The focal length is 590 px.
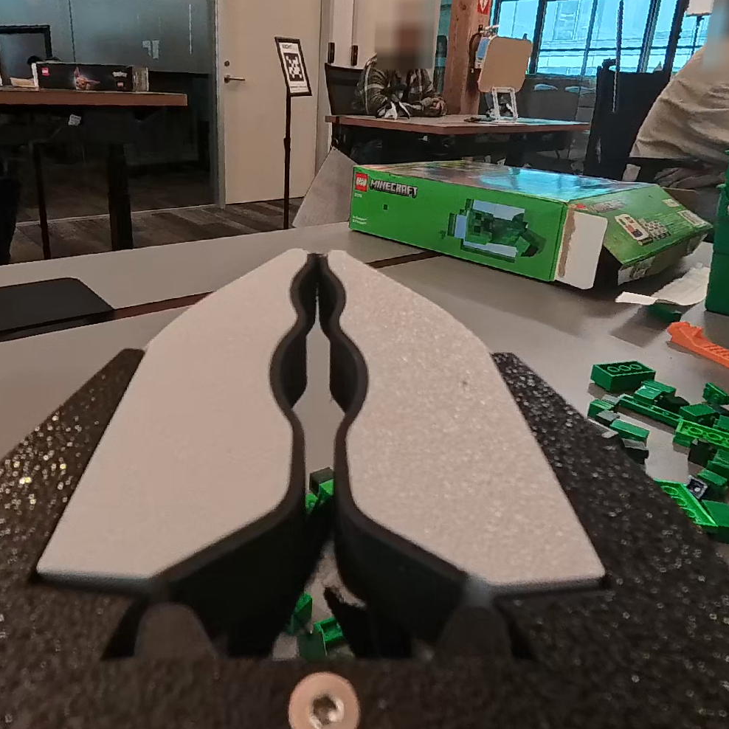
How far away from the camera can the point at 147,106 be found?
1632 millimetres

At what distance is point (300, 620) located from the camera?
199mm

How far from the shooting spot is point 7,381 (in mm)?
320

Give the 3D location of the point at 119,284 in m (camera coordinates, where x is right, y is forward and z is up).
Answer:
(-0.208, 0.476, 0.069)

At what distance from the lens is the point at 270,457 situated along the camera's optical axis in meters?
0.078

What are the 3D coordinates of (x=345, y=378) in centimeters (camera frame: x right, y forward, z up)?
(-0.4, 10.3, -0.2)

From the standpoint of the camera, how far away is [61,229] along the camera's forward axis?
131.00 inches

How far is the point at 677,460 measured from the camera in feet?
1.013

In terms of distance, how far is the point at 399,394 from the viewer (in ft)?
0.293

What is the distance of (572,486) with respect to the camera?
0.257ft

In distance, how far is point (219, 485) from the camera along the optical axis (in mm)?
74
